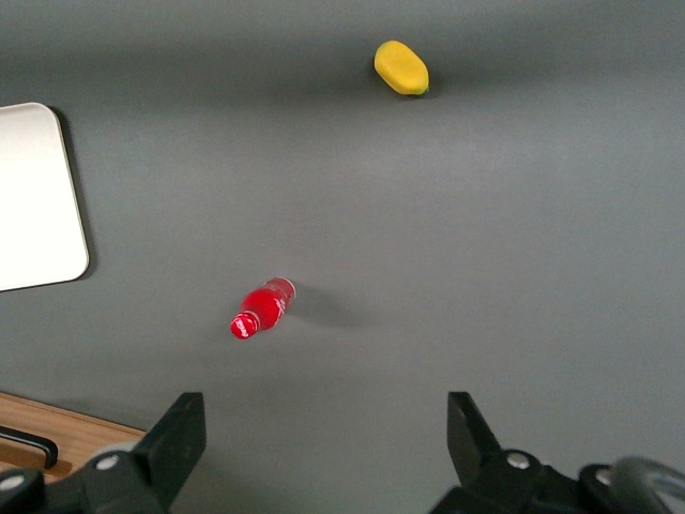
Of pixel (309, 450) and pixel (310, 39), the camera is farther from pixel (309, 450).
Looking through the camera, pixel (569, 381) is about 63cm away.
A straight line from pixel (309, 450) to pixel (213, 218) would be 38cm long.
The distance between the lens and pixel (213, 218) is 62cm.
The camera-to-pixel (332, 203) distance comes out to 60cm.
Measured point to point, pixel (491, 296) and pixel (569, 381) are 18cm apart.
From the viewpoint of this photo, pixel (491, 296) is 61cm away.
